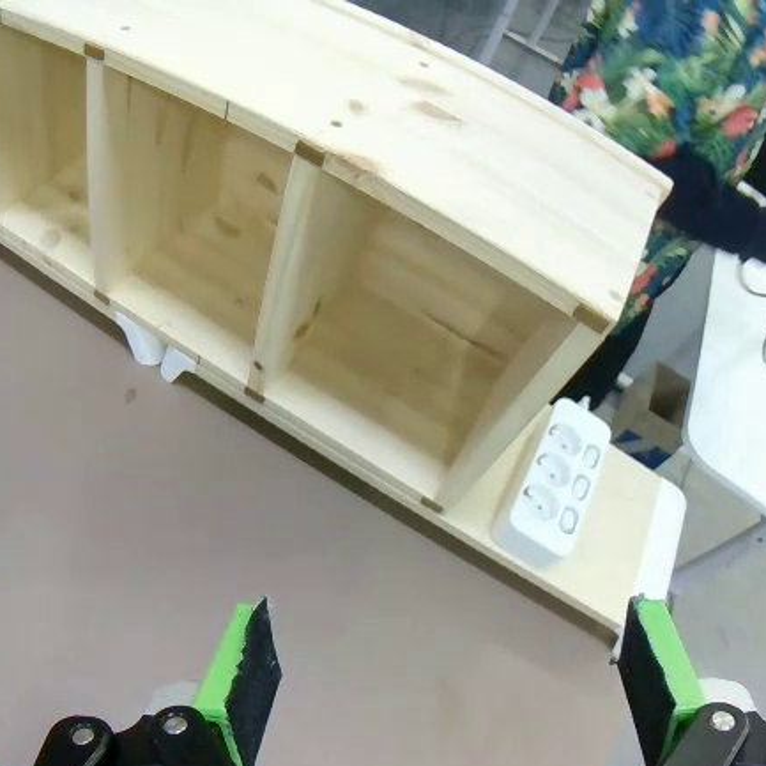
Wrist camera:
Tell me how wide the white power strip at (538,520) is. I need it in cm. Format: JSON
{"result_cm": 7.2}
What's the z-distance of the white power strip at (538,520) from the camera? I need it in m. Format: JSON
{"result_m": 0.573}
